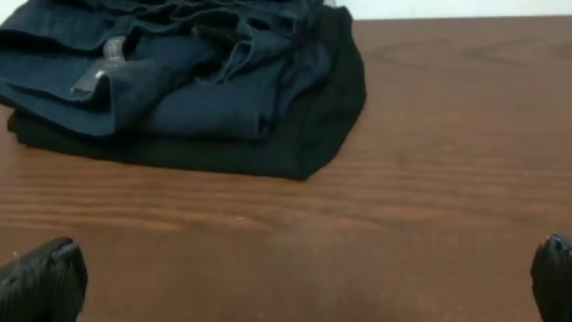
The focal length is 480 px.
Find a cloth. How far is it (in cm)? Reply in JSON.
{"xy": [208, 13], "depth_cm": 37.8}
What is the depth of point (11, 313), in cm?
7.3
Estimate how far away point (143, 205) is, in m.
0.35
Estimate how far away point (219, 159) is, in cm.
36.3
